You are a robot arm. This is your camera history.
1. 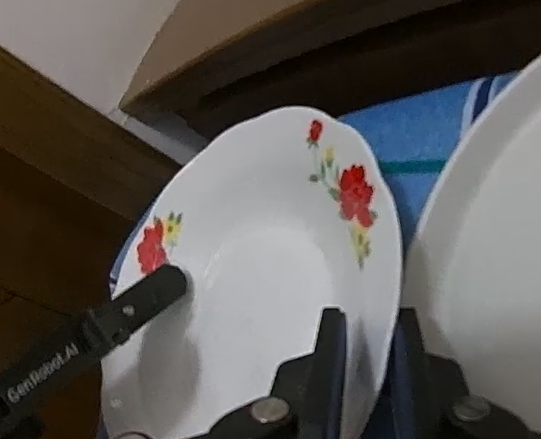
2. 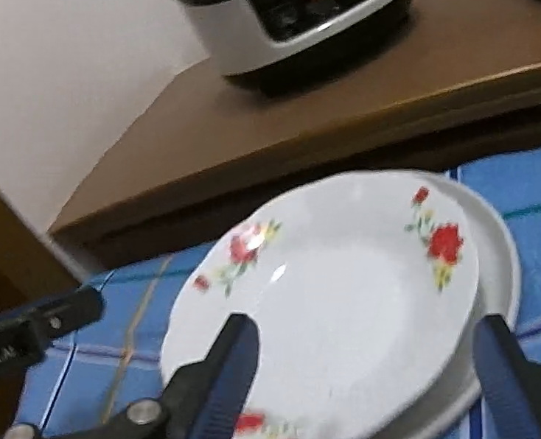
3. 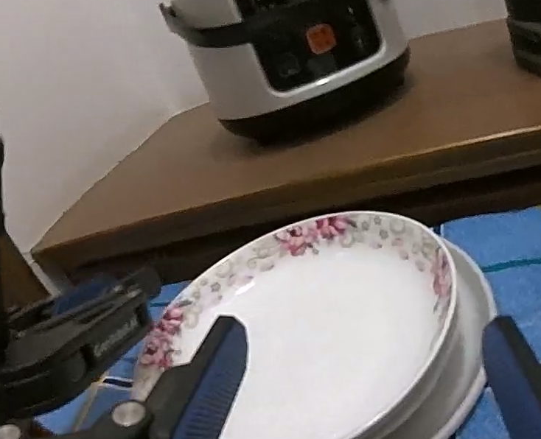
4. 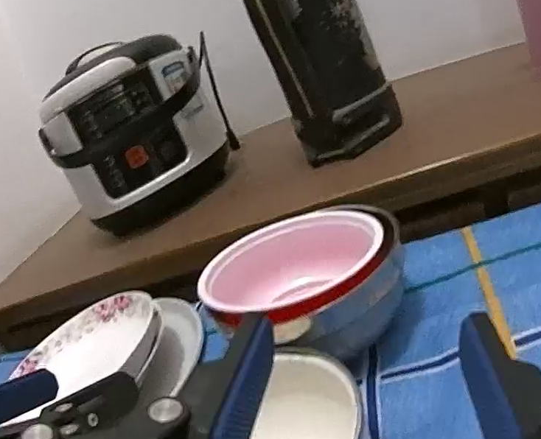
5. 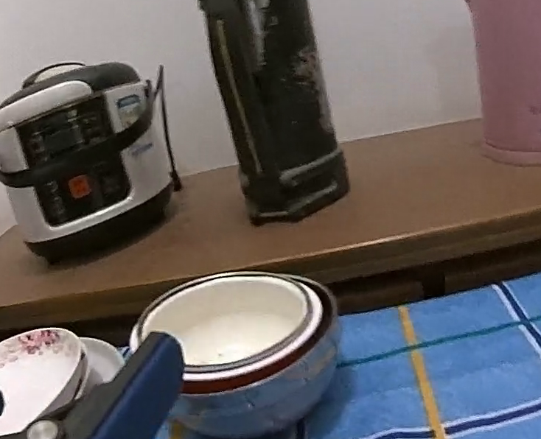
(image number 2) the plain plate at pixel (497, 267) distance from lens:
200 millimetres
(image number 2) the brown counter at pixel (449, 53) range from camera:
301 millimetres
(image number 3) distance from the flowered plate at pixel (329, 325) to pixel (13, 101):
477 millimetres
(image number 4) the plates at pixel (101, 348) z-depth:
379 millimetres
